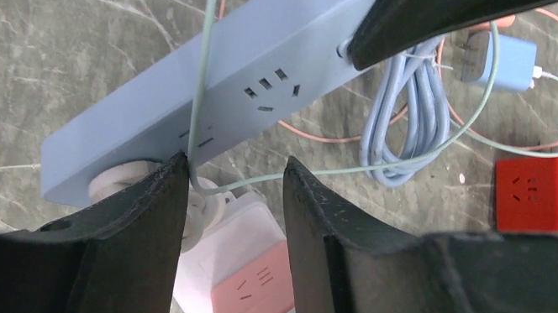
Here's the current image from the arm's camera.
Measured along the approach axis, the fingertips are short of the long white socket strip @ (277,65) by one centimetre.
Relative to the end effector, the long white socket strip @ (277,65) falls on the right.
